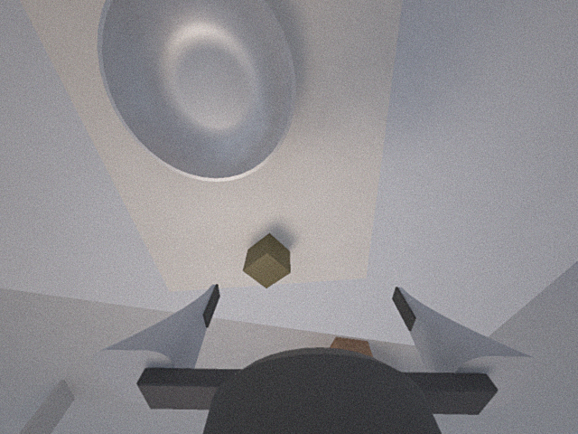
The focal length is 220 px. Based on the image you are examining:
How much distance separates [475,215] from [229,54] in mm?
309

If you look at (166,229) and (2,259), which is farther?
(2,259)

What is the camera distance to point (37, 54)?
0.576 feet

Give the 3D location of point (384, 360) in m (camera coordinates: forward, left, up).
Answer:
(1.845, -0.815, -1.224)

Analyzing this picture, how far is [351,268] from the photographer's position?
11.54 inches

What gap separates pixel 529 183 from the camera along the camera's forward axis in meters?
0.237

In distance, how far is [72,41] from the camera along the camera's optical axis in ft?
0.557

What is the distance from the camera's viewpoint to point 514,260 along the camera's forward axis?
0.959 ft

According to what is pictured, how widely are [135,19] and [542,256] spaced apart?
503 mm

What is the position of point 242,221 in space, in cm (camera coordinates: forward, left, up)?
(25.4, 5.5, -0.6)

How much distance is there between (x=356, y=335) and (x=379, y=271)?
150 mm

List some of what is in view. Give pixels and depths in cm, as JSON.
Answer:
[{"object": "bowl", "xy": [199, 81], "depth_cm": 18.1}, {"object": "block", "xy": [267, 261], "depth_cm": 23.5}]

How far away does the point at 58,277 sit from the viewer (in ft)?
0.972

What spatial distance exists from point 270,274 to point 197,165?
137 millimetres

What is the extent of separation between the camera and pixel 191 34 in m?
0.165

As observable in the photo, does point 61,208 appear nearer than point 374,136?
No

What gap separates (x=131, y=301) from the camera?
1.058 feet
